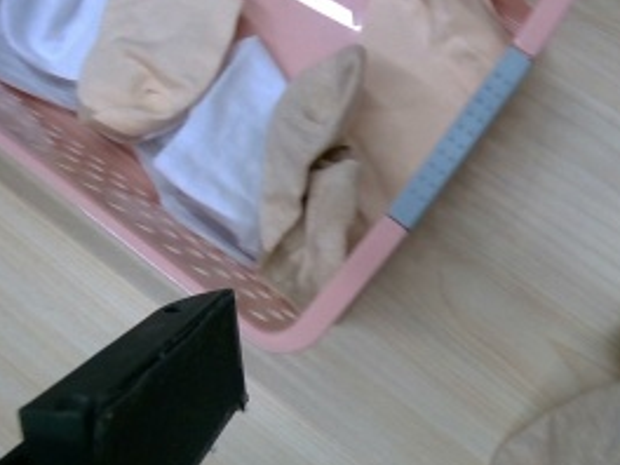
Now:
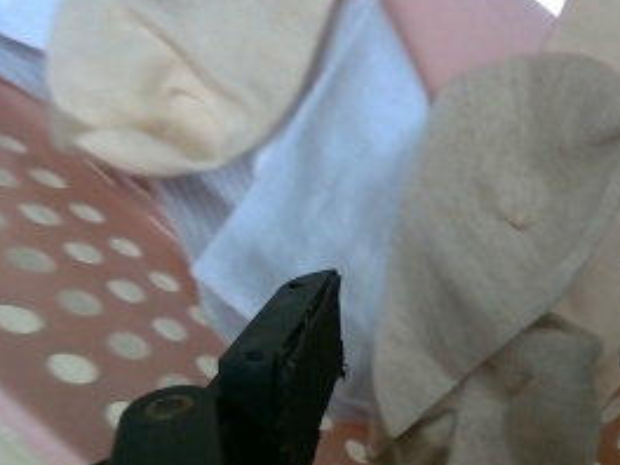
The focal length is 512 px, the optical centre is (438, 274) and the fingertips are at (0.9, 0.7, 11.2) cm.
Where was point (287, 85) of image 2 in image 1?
[206, 76]
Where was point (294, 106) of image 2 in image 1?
[210, 86]
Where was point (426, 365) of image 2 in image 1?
[284, 208]
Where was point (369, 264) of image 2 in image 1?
[257, 171]
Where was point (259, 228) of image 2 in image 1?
[190, 142]
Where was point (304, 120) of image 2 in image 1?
[215, 92]
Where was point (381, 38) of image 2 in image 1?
[259, 55]
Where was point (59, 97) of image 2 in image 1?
[85, 99]
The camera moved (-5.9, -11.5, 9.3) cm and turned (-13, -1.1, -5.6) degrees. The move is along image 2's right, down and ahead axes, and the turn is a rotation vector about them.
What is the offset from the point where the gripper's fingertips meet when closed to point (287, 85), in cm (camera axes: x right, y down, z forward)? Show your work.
Same point in image 1: (206, 76)
Lens distortion: small
With the camera's turn undone = (206, 76) rotated by (13, 1.1, 5.6) degrees = (217, -96)
Parallax in y = -96 - 85 = -181 px
Pixels from centre = -96 - 274 = -370 px
Depth = (focal length * move down - pixels from centre * move ahead) / parallax = (512 * (-11.5) - (-370) * 9.3) / (-181) = (-5888 - (-3441)) / (-181) = -2447 / (-181) = 13.5 cm
Right of the camera = (x - centre x) * depth / focal length = (287 - 438) * 13.5 / 512 = -4.0 cm
Down from the camera = (y - centre y) * depth / focal length = (85 - 274) * 13.5 / 512 = -5.0 cm
From the fingertips = (right, down, depth) - fingertips = (-4.0, -5.0, 13.5) - (0.9, 0.7, 11.2) = (-4.9, -5.7, 2.3) cm
Is that point where the fingertips would close? no
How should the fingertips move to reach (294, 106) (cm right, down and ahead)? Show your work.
Same point in image 1: (210, 86)
Lens distortion: small
With the camera's turn undone = (210, 86) rotated by (13, 1.1, 5.6) degrees = (222, -83)
Parallax in y = -83 - 106 = -189 px
Pixels from centre = -83 - 274 = -357 px
Depth = (focal length * move down - pixels from centre * move ahead) / parallax = (512 * (-11.5) - (-357) * 9.3) / (-189) = (-5888 - (-3320.1)) / (-189) = -2567.9 / (-189) = 13.6 cm
Right of the camera = (x - centre x) * depth / focal length = (294 - 438) * 13.6 / 512 = -3.8 cm
Down from the camera = (y - centre y) * depth / focal length = (106 - 274) * 13.6 / 512 = -4.5 cm
From the fingertips = (right, down, depth) - fingertips = (-3.8, -4.5, 13.6) - (0.9, 0.7, 11.2) = (-4.7, -5.2, 2.4) cm
Is that point where the fingertips would close? no
